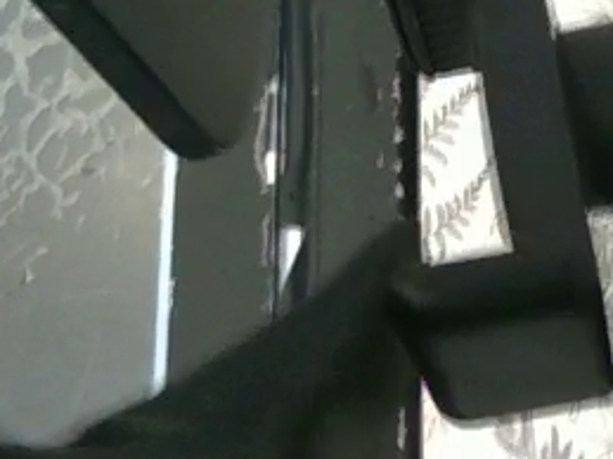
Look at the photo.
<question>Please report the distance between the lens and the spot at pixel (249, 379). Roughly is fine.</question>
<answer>4 in.</answer>
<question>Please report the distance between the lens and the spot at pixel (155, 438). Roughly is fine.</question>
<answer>3 in.</answer>
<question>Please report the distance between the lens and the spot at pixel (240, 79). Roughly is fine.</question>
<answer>7 in.</answer>
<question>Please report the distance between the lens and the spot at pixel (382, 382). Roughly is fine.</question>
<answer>4 in.</answer>
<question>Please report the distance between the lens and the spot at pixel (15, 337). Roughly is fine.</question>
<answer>21 in.</answer>
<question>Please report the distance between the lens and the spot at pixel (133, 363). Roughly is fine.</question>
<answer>19 in.</answer>
